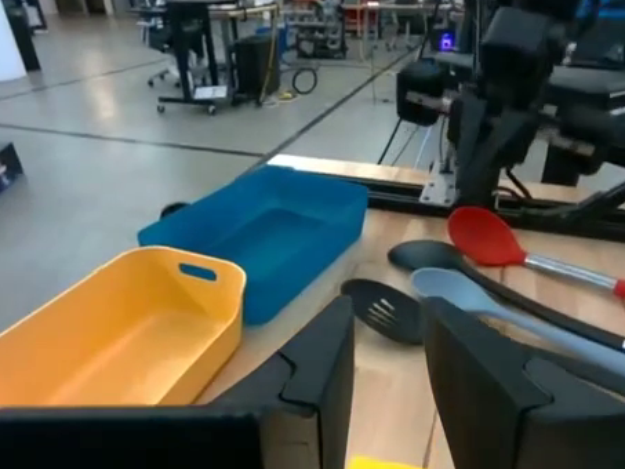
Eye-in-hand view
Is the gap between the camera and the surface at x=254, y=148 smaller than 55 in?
No.
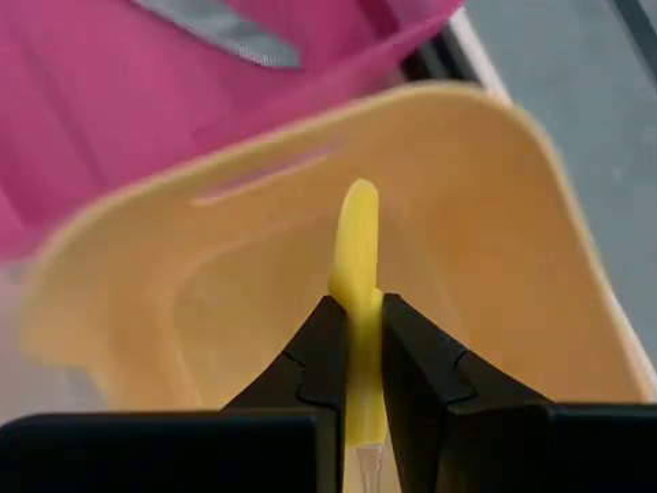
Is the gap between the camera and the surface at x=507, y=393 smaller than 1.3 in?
No.
